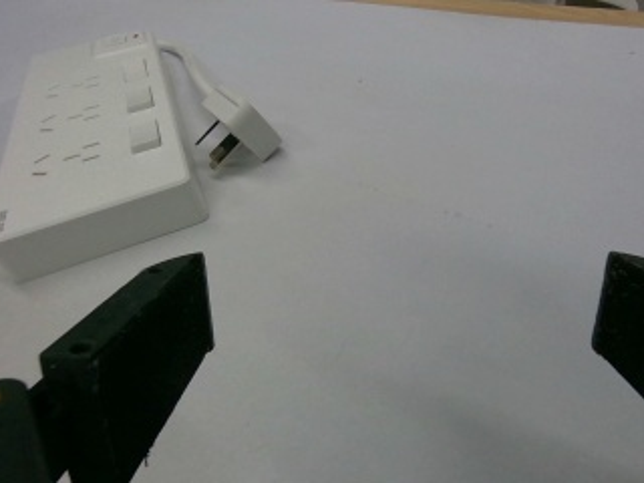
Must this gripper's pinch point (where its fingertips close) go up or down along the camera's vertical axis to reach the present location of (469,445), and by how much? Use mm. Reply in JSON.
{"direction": "down", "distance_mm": 54}

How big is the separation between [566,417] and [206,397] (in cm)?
11.5

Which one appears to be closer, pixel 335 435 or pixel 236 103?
pixel 335 435

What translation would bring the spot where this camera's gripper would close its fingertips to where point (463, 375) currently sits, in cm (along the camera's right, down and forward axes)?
(2.8, 3.8, 2.9)

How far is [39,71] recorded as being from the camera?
0.31 m

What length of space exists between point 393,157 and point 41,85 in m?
0.23

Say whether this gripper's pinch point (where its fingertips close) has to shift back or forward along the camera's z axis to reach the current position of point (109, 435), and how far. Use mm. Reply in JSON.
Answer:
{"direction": "back", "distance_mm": 47}

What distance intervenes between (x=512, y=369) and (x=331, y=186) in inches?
4.76

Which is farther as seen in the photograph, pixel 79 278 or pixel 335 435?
pixel 79 278

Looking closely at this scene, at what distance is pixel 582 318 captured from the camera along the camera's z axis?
0.15 metres

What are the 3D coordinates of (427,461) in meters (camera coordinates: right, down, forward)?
(0.031, 0.064, 0.124)

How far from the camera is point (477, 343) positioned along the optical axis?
0.15 metres

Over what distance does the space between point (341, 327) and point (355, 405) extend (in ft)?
0.10

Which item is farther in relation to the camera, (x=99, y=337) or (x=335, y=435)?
(x=335, y=435)

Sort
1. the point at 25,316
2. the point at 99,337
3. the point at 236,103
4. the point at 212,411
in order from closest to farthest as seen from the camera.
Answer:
the point at 99,337, the point at 212,411, the point at 25,316, the point at 236,103

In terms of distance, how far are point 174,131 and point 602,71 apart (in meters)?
0.26

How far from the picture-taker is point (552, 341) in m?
0.14

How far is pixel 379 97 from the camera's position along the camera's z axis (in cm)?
27.3

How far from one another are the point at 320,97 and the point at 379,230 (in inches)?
5.11

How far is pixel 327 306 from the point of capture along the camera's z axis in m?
0.17

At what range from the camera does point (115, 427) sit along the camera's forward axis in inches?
2.56

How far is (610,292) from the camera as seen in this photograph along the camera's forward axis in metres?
0.09

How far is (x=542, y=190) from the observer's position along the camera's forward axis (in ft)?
0.64

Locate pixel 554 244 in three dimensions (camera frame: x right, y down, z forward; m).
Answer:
(0.095, 0.001, 0.171)

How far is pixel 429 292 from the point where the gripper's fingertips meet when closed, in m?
0.06

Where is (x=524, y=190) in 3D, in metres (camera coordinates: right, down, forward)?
(0.094, -0.024, 0.196)

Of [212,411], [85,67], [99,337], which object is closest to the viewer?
[99,337]
